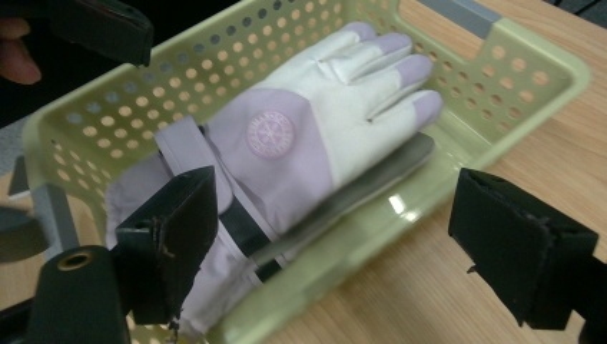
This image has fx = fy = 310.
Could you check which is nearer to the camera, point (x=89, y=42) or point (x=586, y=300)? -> Point (x=586, y=300)
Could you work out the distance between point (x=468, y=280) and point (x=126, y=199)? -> 221 mm
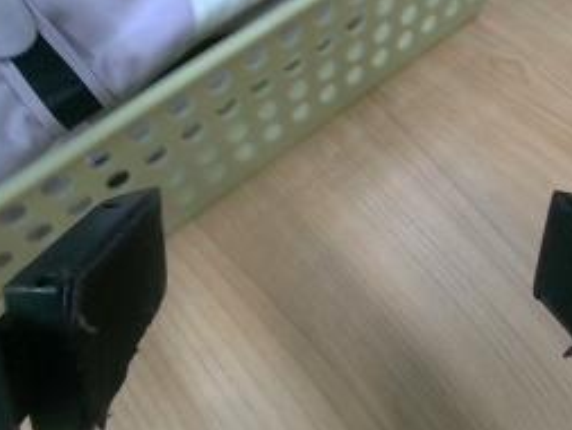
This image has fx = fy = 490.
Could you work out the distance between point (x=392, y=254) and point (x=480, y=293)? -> 37 mm
